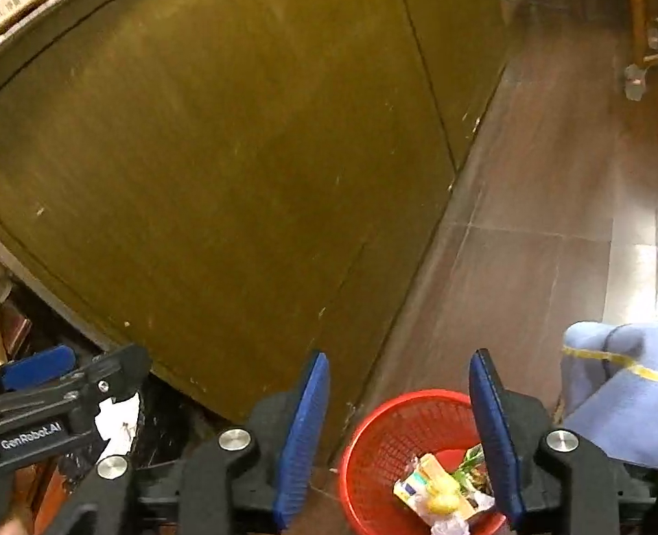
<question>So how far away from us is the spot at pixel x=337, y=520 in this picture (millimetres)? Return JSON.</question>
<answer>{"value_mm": 595}</answer>
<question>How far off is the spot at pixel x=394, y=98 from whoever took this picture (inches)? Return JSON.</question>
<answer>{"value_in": 23.3}</answer>
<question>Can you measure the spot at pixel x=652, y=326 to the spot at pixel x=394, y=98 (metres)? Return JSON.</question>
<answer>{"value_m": 0.526}</answer>
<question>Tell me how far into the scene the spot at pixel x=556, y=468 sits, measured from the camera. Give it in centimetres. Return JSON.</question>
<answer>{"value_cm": 6.5}</answer>
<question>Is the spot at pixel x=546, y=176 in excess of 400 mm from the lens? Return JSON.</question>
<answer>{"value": true}</answer>
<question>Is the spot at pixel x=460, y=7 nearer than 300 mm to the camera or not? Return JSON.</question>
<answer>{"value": false}</answer>
